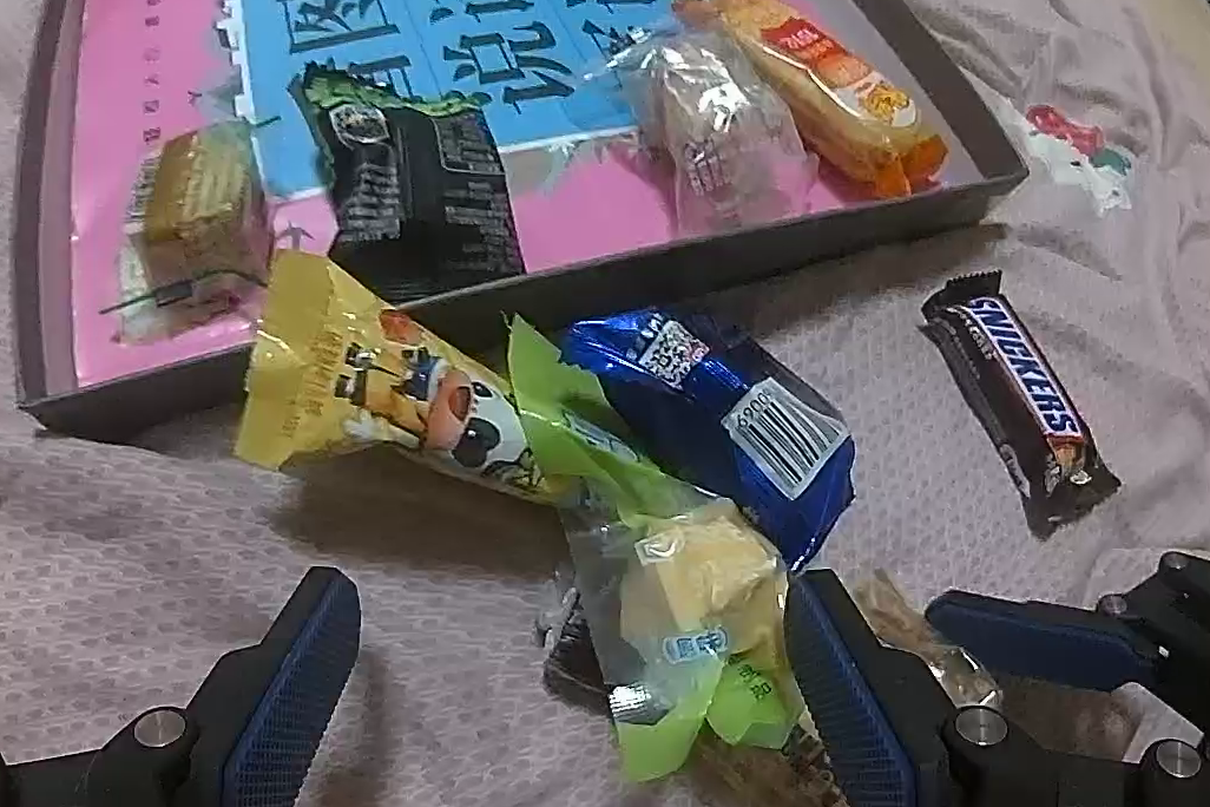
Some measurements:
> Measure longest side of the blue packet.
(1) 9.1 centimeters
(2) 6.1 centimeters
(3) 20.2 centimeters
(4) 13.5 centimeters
2
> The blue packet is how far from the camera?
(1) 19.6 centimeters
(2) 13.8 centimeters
2
